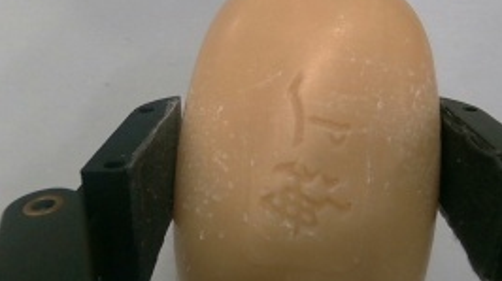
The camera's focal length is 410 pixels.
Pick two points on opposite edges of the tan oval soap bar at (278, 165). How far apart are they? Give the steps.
True size ≈ 5.7 cm
Edges: (178, 165), (438, 165)
Size in pixels = 438 − 178 = 260 px
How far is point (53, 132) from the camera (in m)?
0.149
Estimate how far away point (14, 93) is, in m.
0.151
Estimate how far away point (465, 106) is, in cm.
9.9
